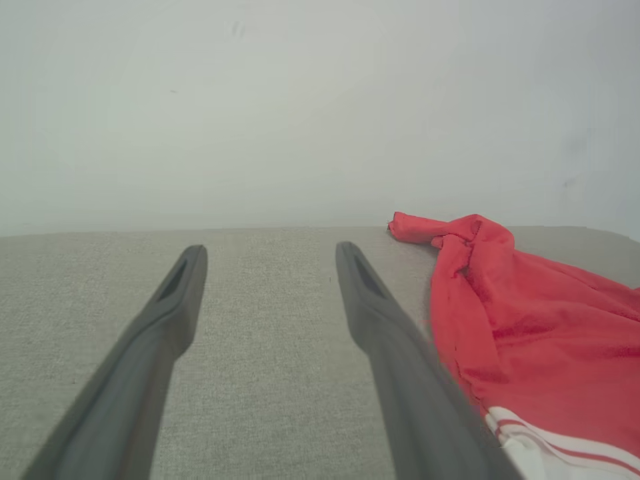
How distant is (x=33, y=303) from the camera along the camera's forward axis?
26.1 cm

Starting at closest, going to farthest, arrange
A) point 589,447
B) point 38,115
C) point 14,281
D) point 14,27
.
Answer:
point 589,447 < point 14,281 < point 14,27 < point 38,115

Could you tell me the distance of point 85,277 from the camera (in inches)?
11.85

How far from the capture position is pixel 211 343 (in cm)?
24.9

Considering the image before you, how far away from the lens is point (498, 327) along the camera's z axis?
29.0 cm

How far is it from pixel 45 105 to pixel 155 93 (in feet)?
0.539

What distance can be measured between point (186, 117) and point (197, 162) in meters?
0.074

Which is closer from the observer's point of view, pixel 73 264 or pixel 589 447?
pixel 589 447

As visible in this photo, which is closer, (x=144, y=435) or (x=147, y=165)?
(x=144, y=435)

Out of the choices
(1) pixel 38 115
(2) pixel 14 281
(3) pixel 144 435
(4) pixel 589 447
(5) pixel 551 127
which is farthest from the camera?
(5) pixel 551 127

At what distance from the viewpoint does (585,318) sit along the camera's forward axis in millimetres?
311

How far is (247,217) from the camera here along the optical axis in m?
0.606

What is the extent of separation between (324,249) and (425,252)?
0.130 meters

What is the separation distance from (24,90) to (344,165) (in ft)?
1.705

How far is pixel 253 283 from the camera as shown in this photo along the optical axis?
322 mm

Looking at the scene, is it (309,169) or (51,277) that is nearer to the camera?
(51,277)

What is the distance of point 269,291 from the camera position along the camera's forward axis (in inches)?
12.39

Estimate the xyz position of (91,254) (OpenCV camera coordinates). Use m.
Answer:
(-0.258, 0.017, 0.343)

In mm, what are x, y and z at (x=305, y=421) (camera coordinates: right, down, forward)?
(-10, 115, 210)

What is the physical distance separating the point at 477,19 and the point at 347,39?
231 millimetres

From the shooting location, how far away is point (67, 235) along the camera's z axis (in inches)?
15.14

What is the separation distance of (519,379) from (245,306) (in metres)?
0.225

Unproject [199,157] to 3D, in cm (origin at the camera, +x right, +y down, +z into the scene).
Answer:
(-20.5, -13.9, 53.1)
